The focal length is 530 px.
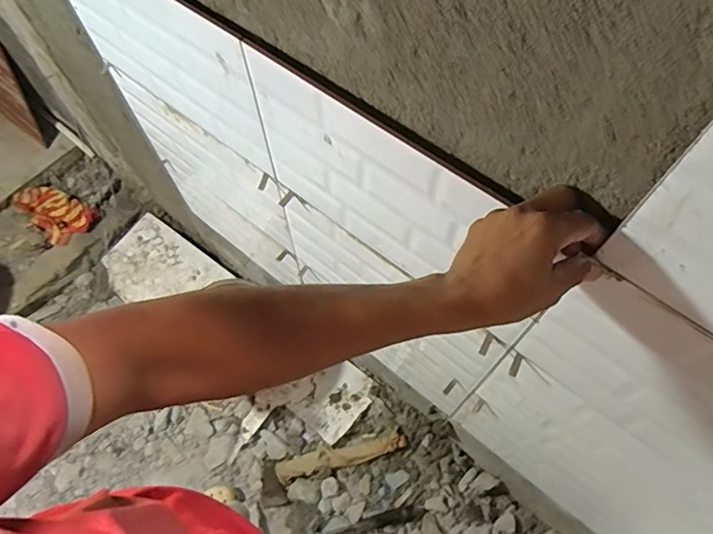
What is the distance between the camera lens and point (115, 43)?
2.647 feet

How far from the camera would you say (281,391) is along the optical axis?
140.4 centimetres

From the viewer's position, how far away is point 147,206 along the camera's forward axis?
1.666 meters

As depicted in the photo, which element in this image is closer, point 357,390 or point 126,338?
point 126,338

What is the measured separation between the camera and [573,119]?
0.372 m

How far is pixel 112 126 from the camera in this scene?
1278 mm

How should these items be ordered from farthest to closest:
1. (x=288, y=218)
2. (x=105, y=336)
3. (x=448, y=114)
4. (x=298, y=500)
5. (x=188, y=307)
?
(x=298, y=500)
(x=288, y=218)
(x=448, y=114)
(x=188, y=307)
(x=105, y=336)

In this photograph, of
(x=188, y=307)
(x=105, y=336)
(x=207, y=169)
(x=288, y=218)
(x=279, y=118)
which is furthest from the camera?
(x=207, y=169)

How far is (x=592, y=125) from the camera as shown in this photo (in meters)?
0.364

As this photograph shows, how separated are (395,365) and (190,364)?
1.062 m

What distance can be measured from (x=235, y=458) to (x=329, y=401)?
0.963 feet

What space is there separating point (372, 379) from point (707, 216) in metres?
1.139

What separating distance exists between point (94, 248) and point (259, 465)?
2.767 feet

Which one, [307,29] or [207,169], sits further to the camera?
[207,169]

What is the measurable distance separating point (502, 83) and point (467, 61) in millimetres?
32

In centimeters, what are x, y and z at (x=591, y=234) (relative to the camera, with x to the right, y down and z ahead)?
(17.8, -2.4, 40.3)

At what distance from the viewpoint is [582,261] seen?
41.8cm

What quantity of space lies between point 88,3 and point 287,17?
1.409 ft

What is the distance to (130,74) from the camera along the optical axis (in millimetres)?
865

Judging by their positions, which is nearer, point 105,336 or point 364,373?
point 105,336

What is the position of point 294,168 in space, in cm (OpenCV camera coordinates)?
(-8.5, -13.5, 72.6)

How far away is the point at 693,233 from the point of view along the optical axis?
1.145 ft

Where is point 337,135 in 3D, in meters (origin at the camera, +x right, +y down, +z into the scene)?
(-0.021, -0.140, 0.561)
